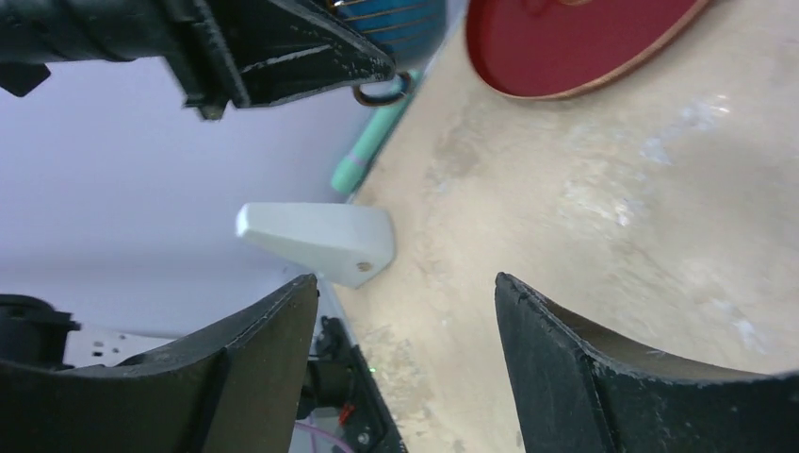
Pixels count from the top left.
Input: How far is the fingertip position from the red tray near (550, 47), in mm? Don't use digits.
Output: four hundred seven millimetres
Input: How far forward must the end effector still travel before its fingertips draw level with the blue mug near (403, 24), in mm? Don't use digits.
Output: one hundred forty-two millimetres
